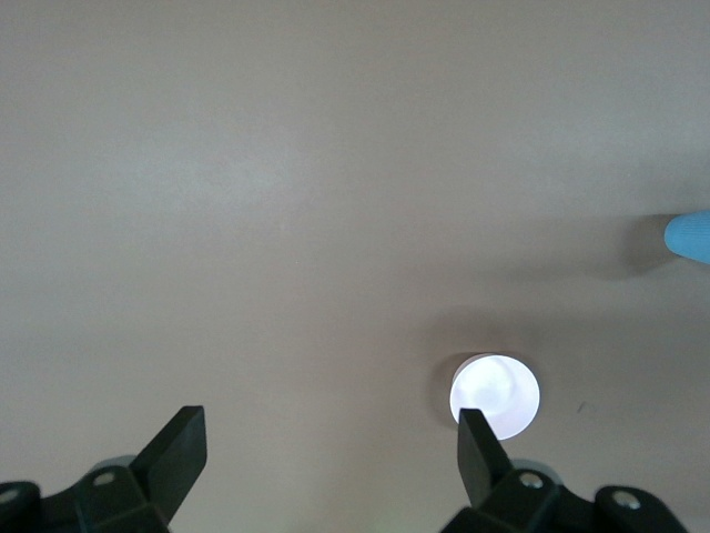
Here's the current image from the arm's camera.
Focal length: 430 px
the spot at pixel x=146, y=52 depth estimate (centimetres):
55.7
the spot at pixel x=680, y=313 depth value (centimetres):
59.1
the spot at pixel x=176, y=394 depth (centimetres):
62.1
